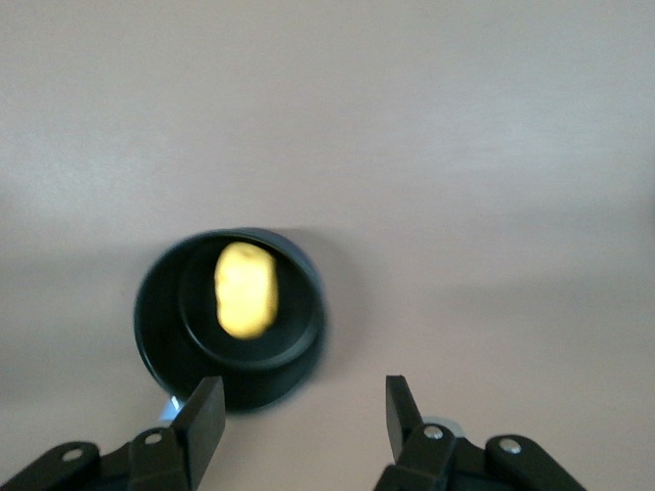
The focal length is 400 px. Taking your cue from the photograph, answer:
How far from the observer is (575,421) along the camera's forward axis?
441mm

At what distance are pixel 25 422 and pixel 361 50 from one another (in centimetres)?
55.8

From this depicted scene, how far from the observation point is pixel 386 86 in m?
0.397

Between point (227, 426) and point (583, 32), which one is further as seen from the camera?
point (227, 426)

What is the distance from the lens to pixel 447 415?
44.2 cm

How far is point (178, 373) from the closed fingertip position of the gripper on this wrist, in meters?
0.261

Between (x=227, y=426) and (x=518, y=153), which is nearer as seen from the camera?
(x=518, y=153)

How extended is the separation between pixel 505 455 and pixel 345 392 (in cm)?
36.0

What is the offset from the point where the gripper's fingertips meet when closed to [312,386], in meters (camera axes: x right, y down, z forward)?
(-0.008, 0.095, 0.277)

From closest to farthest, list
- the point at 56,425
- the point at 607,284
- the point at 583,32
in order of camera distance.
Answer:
the point at 583,32 < the point at 607,284 < the point at 56,425

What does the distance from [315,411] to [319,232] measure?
20.3 cm

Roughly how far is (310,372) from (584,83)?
391 millimetres

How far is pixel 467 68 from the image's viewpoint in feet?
1.291

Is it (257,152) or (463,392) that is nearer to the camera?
(257,152)

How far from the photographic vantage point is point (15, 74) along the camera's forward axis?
15.88 inches

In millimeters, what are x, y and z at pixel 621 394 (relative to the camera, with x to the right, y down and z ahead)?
(324, 164, 436)

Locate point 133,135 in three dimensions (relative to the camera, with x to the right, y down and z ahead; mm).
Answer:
(-204, -116, 409)

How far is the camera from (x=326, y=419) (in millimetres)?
446

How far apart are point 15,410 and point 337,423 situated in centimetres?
37.1

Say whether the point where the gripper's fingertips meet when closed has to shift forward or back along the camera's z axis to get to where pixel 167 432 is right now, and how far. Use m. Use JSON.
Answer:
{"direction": "back", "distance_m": 0.050}

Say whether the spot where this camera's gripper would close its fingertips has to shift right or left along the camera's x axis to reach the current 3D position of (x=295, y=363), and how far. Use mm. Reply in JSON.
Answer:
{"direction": "left", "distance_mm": 24}

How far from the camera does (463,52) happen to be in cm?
39.1

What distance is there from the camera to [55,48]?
1.309ft

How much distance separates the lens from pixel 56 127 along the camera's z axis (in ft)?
1.345

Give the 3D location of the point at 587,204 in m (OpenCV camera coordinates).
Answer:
(0.269, -0.045, 0.409)

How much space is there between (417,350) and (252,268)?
0.200 m

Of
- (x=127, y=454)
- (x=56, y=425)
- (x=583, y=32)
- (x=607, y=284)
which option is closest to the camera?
(x=127, y=454)
